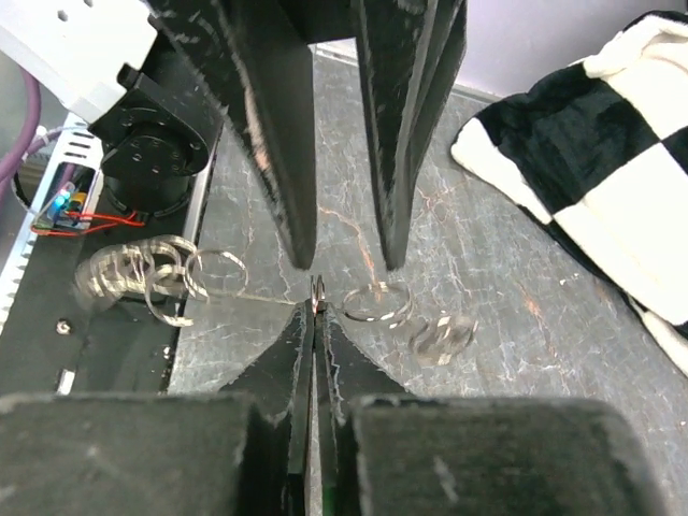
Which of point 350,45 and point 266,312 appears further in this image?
point 350,45

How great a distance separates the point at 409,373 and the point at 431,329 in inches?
1.92

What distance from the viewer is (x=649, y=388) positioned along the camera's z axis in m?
0.484

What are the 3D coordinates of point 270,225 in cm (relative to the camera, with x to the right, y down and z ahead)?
(-6.7, -2.9, 41.6)

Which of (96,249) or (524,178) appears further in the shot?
(524,178)

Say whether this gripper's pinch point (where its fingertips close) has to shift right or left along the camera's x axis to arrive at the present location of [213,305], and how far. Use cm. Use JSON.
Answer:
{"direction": "left", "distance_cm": 9.6}

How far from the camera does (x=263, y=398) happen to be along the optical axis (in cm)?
7.4

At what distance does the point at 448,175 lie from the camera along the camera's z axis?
0.517 m

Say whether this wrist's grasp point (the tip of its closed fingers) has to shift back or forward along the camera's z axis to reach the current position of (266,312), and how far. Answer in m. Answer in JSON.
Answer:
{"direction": "forward", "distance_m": 0.232}

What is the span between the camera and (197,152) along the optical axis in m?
0.286

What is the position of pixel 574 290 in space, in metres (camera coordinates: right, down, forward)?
(0.245, 0.035, 0.506)

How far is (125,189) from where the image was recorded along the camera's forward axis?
1.103ft

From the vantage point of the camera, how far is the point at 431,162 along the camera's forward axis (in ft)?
1.691

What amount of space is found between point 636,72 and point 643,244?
0.170 meters

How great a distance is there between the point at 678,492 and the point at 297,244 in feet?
1.619

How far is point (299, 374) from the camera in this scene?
0.088 m

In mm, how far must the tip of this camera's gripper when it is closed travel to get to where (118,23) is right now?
213

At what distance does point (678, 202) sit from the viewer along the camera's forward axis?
1.444 ft

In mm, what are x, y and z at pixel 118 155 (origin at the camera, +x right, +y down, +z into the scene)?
(-141, -64, 283)

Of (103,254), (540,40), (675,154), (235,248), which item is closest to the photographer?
(103,254)

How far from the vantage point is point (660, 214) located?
0.453 metres

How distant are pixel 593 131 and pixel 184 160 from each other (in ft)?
1.348

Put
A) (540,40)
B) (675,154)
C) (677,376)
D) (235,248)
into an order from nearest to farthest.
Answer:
(235,248) < (675,154) < (677,376) < (540,40)

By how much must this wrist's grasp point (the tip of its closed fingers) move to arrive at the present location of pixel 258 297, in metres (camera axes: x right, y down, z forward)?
(-0.062, 0.015, 0.235)

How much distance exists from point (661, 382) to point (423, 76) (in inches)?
20.18

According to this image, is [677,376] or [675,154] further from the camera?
[677,376]

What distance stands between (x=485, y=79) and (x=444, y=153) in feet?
0.668
